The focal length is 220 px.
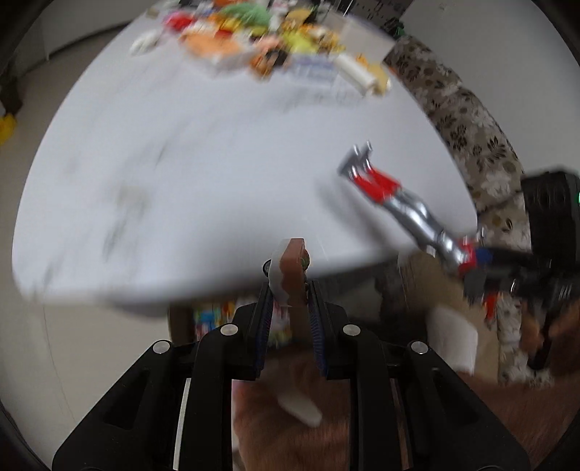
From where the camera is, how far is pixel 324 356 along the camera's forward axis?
0.07 meters

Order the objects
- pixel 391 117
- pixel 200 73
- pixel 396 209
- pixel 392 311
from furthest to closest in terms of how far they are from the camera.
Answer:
pixel 392 311 > pixel 391 117 > pixel 200 73 > pixel 396 209

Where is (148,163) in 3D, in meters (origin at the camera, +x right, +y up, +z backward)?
(-0.147, 0.073, -0.184)

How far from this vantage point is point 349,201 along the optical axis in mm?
246

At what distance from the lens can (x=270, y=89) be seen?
279mm

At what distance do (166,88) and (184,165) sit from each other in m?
0.15

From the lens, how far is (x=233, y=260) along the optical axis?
184 millimetres

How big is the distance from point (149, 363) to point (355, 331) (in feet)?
0.24

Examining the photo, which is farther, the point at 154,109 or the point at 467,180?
the point at 467,180

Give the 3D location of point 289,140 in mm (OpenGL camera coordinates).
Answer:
(-3, 113, -250)

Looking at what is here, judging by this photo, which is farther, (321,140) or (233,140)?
(321,140)

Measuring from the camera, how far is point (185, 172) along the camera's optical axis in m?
0.20

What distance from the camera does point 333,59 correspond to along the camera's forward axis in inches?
13.19

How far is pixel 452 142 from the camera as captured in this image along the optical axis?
1075 mm

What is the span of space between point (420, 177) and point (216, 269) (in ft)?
1.11

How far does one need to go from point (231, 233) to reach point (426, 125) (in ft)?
1.73

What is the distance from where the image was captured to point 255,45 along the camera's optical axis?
259 mm
